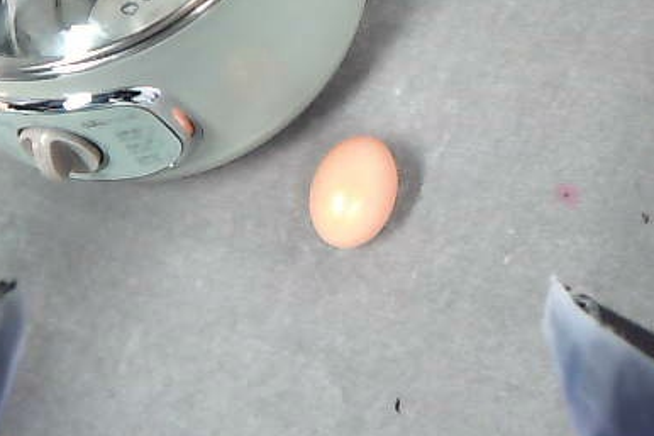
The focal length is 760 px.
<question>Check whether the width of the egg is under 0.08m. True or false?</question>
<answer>True</answer>
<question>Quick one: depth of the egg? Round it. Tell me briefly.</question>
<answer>0.37m.</answer>
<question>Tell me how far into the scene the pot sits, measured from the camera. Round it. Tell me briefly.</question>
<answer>I'd say 0.36m.</answer>
